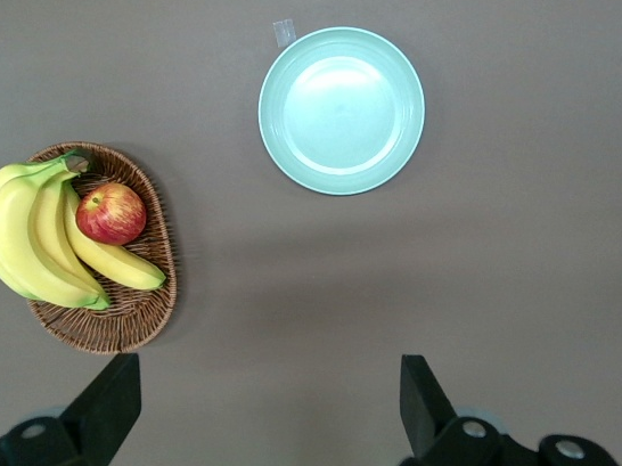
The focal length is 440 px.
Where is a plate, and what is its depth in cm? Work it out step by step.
Pixel: (340, 104)
Edges: (341, 27), (341, 194)
Size in the image = 194 − 27 = 167 px
Physical size ≈ 19.7 cm
Depth = focal length × physical size / size in the image = 440 × 19.7 / 167 = 51.9 cm
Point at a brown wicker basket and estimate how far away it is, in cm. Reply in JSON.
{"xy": [138, 315], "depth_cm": 58.4}
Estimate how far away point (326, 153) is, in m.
0.554
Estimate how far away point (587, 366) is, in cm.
58.5
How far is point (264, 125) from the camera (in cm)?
53.3
